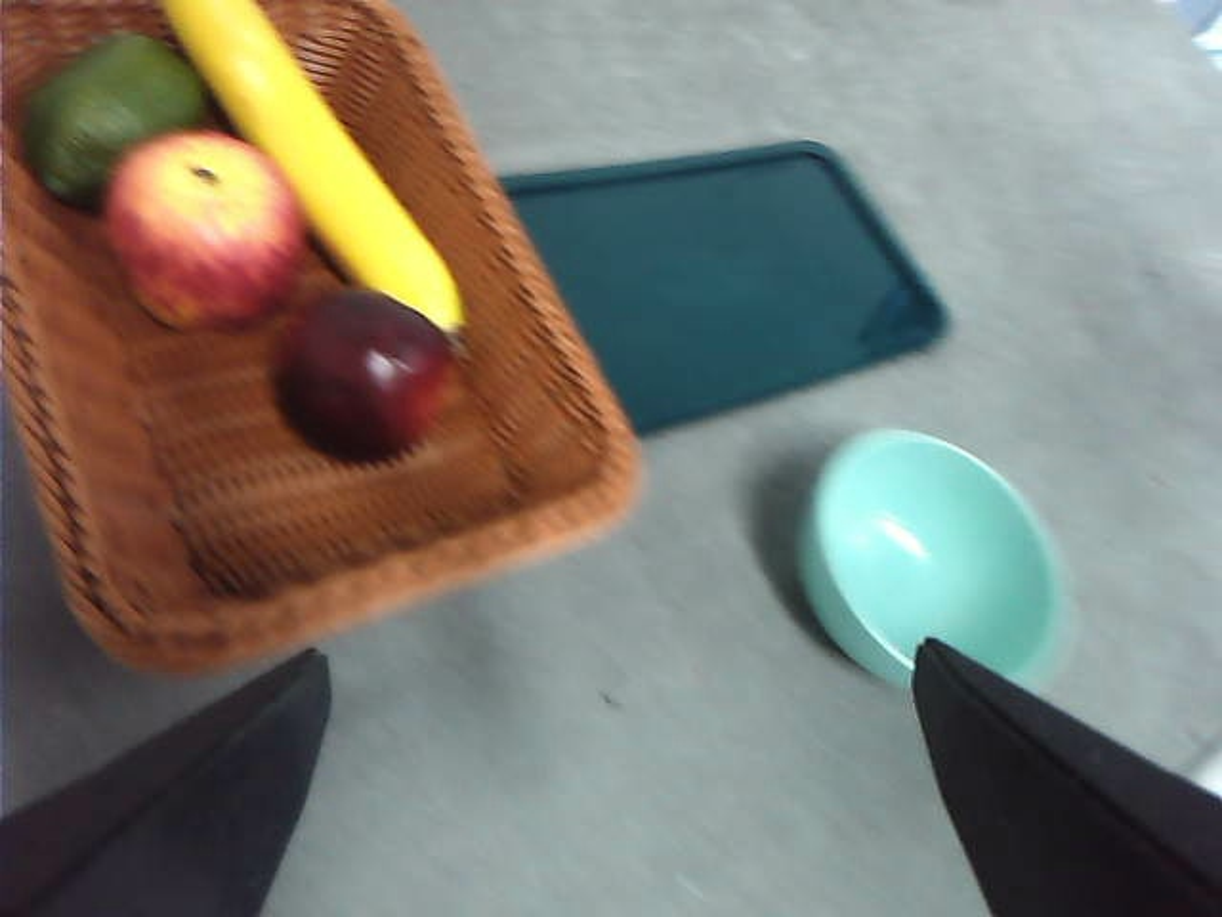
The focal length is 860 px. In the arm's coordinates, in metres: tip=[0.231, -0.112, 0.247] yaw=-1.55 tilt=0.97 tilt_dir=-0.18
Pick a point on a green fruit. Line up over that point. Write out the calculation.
Green fruit: pixel (105, 107)
Going straight down, the gripper lands at: (448, 890)
Gap right in the image ≈ -0.170 m
Gap up in the image ≈ 0.257 m
Image right, in the arm's axes = (cos(yaw), sin(yaw)) = (cos(-1.55), sin(-1.55)) = (0.021, -1.000)
Image up, in the arm's axes = (-sin(yaw), cos(yaw)) = (1.000, 0.021)
Move = gap right · image right + gap up · image up = -0.170 · (0.021, -1.000) + 0.257 · (1.000, 0.021) = (0.253, 0.175) m
New position = tip + move = (0.231, -0.112) + (0.253, 0.175) = (0.484, 0.063) m
Distance to move = √(0.253² + 0.175²) = 0.308 m
Lined up before the move (within 0.02 m)? 0.308 ≥ 0.02, so no
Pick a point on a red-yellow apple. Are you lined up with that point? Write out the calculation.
Red-yellow apple: pixel (203, 228)
Going straight down, the gripper lands at: (448, 890)
Gap right in the image ≈ -0.119 m
Gap up in the image ≈ 0.198 m
Image right, in the arm's axes = (cos(yaw), sin(yaw)) = (cos(-1.55), sin(-1.55)) = (0.021, -1.000)
Image up, in the arm's axes = (-sin(yaw), cos(yaw)) = (1.000, 0.021)
Move = gap right · image right + gap up · image up = -0.119 · (0.021, -1.000) + 0.198 · (1.000, 0.021) = (0.196, 0.123) m
New position = tip + move = (0.231, -0.112) + (0.196, 0.123) = (0.427, 0.011) m
Distance to move = √(0.196² + 0.123²) = 0.231 m
Lined up (within 0.02 m)? 0.231 ≥ 0.02, so no
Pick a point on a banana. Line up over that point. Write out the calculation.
Banana: pixel (316, 157)
Going straight down, the gripper lands at: (448, 890)
Gap right in the image ≈ -0.093 m
Gap up in the image ≈ 0.263 m
Image right, in the arm's axes = (cos(yaw), sin(yaw)) = (cos(-1.55), sin(-1.55)) = (0.021, -1.000)
Image up, in the arm's axes = (-sin(yaw), cos(yaw)) = (1.000, 0.021)
Move = gap right · image right + gap up · image up = -0.093 · (0.021, -1.000) + 0.263 · (1.000, 0.021) = (0.261, 0.099) m
New position = tip + move = (0.231, -0.112) + (0.261, 0.099) = (0.492, -0.013) m
Distance to move = √(0.261² + 0.099²) = 0.279 m
Lined up before the move (within 0.02 m)? 0.279 ≥ 0.02, so no
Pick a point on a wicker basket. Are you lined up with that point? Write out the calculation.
Wicker basket: pixel (568, 501)
Going straight down, the gripper lands at: (448, 890)
Gap right in the image ≈ 0.024 m
Gap up in the image ≈ 0.125 m
Image right, in the arm's axes = (cos(yaw), sin(yaw)) = (cos(-1.55), sin(-1.55)) = (0.021, -1.000)
Image up, in the arm's axes = (-sin(yaw), cos(yaw)) = (1.000, 0.021)
Move = gap right · image right + gap up · image up = 0.024 · (0.021, -1.000) + 0.125 · (1.000, 0.021) = (0.126, -0.021) m
New position = tip + move = (0.231, -0.112) + (0.126, -0.021) = (0.357, -0.133) m
Distance to move = √(0.126² + (-0.021)²) = 0.128 m
Lined up (within 0.02 m)? 0.128 ≥ 0.02, so no
